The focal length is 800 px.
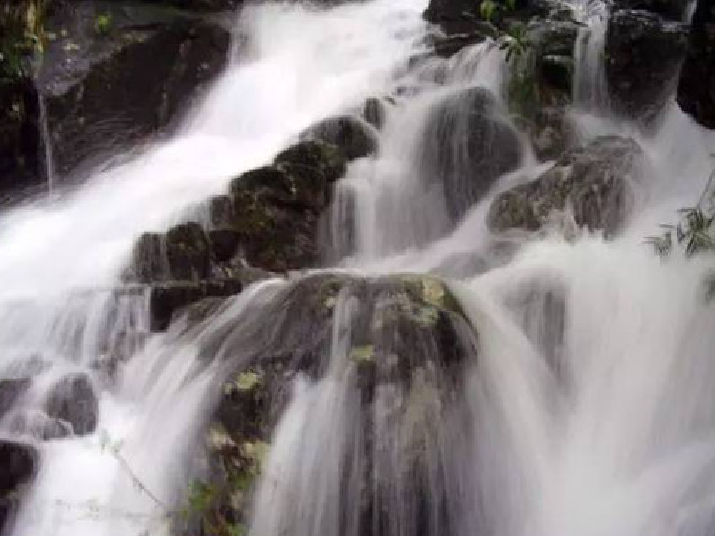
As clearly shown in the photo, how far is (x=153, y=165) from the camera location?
748 centimetres

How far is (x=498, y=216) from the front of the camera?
6008mm

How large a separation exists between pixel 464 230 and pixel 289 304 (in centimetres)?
243

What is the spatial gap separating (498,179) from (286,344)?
3.22 m

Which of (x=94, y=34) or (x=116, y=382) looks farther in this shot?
(x=94, y=34)

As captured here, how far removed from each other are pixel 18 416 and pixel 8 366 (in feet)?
1.88

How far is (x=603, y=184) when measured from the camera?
18.7 feet

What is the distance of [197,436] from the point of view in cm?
397

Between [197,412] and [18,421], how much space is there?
105 centimetres

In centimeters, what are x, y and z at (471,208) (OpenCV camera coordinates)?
(94, -49, 663)

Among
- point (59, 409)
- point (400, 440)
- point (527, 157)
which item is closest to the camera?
point (400, 440)

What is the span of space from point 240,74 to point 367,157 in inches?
97.7

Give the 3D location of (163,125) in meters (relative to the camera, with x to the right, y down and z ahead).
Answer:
(-1.92, -1.41, 7.92)

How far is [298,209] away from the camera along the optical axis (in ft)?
20.5

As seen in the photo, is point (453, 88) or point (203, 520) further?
point (453, 88)

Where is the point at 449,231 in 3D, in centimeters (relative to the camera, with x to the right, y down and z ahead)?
(75, -29, 654)

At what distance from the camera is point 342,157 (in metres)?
6.81

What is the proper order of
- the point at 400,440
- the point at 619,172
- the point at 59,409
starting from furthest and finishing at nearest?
the point at 619,172
the point at 59,409
the point at 400,440

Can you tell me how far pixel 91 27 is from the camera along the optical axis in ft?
26.1

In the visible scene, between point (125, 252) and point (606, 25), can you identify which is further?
point (606, 25)

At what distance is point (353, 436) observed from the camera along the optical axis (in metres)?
3.67

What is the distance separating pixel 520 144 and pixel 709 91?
3143 mm

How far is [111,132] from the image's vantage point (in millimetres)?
7512
